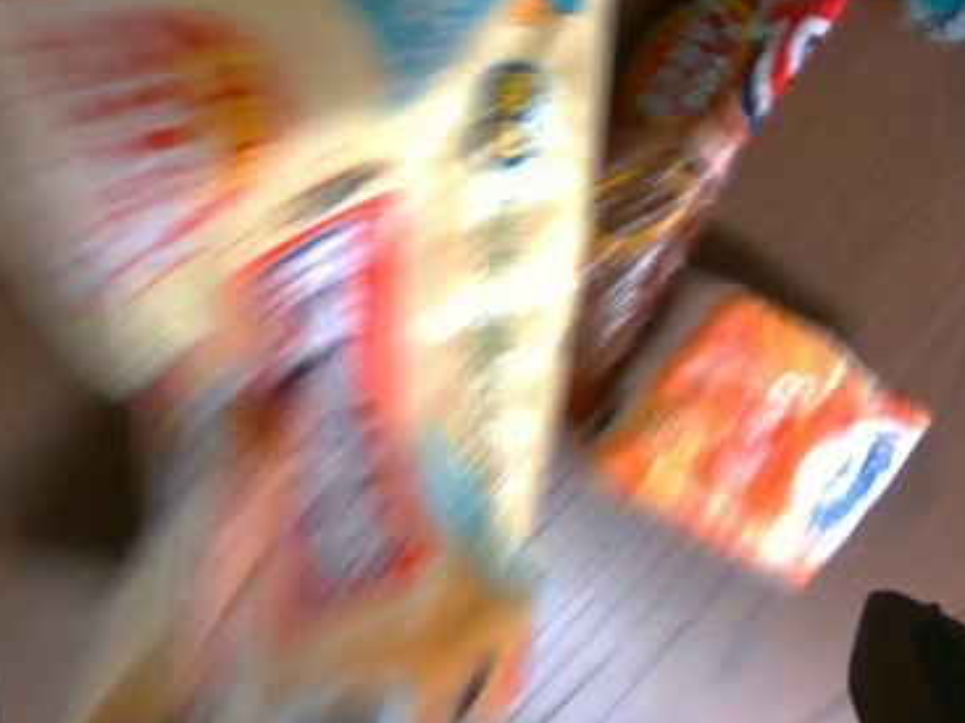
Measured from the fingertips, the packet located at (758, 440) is 126 mm away.
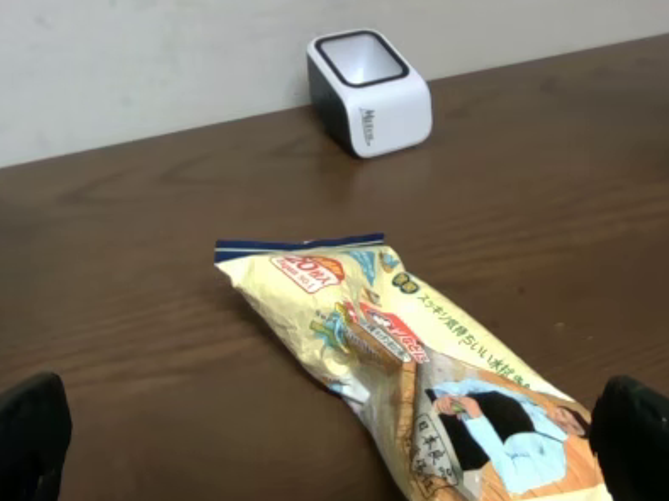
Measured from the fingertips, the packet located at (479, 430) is 131 mm away.
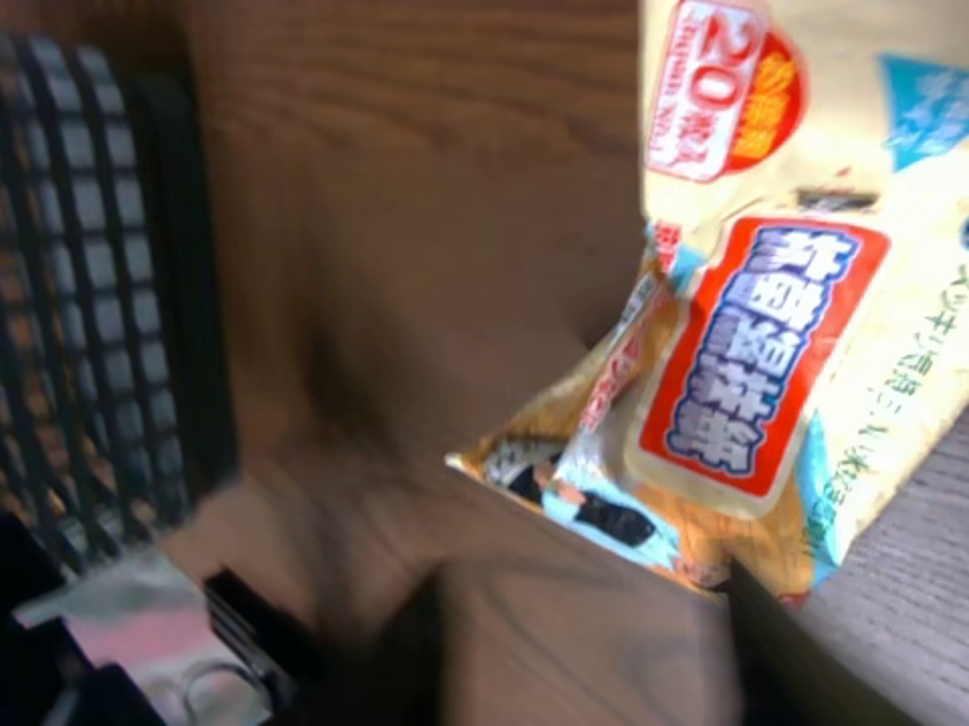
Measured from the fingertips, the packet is 127 mm away.
